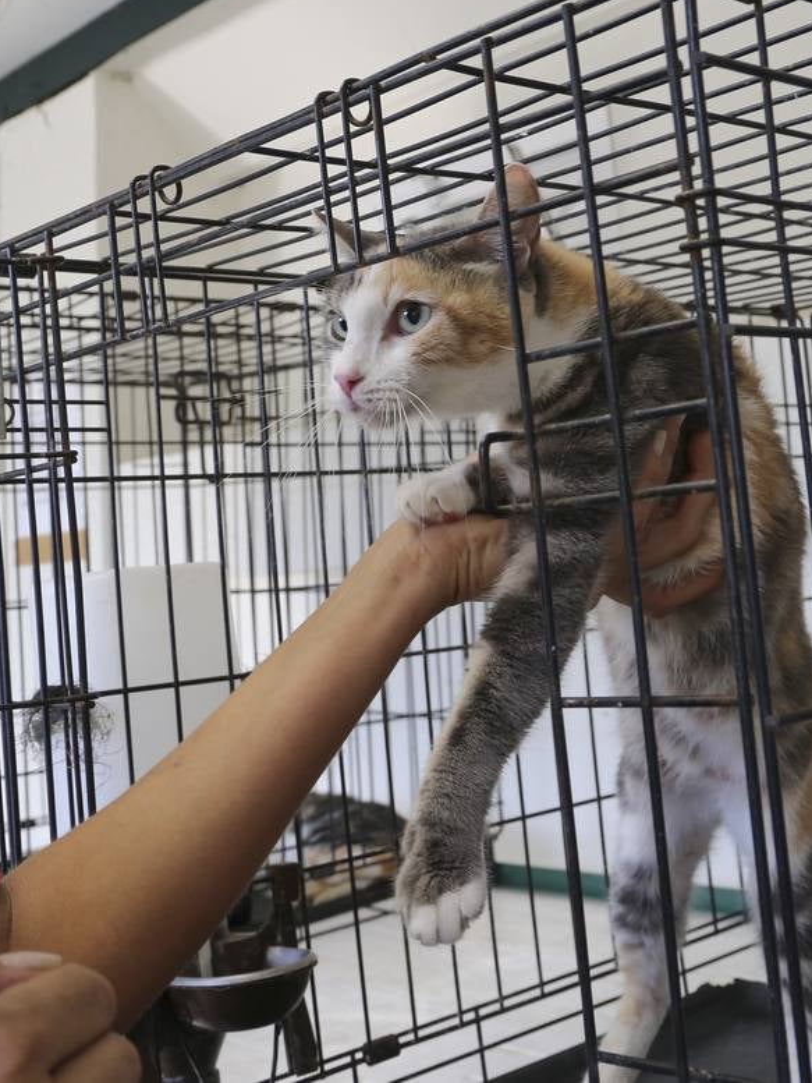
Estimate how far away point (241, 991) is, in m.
1.091
